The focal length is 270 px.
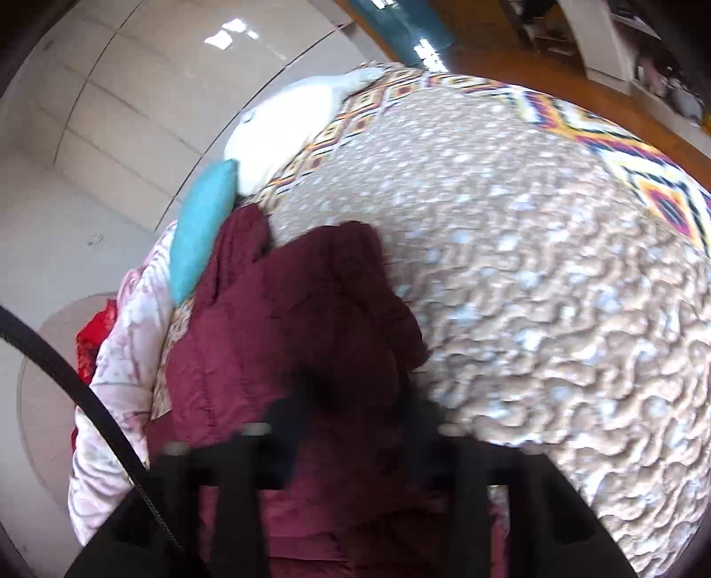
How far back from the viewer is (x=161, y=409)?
559 mm

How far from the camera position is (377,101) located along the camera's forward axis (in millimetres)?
470

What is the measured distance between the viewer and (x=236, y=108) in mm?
1345

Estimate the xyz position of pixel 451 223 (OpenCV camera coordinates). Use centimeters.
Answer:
(8.2, -6.8, 20.4)

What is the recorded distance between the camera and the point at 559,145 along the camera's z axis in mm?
154

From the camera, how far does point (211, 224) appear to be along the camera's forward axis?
671 mm

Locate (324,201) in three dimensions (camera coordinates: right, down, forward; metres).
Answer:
(-0.037, -0.154, 0.377)

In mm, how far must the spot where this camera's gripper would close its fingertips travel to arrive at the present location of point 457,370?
70

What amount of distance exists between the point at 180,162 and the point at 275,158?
4.932ft

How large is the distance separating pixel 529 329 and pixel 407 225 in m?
0.147

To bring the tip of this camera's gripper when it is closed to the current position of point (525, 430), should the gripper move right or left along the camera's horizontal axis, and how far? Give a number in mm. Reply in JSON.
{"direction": "right", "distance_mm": 92}

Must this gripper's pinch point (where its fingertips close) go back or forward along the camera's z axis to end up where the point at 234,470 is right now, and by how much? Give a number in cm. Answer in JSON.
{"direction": "back", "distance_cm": 7.6}

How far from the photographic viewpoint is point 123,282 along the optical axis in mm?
1011

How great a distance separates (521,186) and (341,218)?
21.1 cm

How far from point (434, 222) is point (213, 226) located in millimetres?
669

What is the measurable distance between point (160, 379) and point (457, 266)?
860 mm

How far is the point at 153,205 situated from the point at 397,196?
2.237 meters

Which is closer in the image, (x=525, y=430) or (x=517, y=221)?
(x=525, y=430)

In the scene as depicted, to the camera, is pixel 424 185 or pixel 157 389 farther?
pixel 157 389

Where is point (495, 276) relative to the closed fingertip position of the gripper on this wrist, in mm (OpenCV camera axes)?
(94, -57, 32)

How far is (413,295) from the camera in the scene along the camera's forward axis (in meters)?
0.202

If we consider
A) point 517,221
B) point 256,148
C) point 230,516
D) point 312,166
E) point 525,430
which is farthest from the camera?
point 256,148

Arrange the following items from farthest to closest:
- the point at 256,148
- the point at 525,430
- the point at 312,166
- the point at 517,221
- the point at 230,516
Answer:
the point at 256,148, the point at 312,166, the point at 517,221, the point at 525,430, the point at 230,516

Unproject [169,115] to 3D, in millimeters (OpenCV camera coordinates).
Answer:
(-1223, -1294, 1199)

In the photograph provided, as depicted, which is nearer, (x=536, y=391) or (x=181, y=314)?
(x=536, y=391)

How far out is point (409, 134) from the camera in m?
0.311

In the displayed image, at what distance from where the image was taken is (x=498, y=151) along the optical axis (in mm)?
198
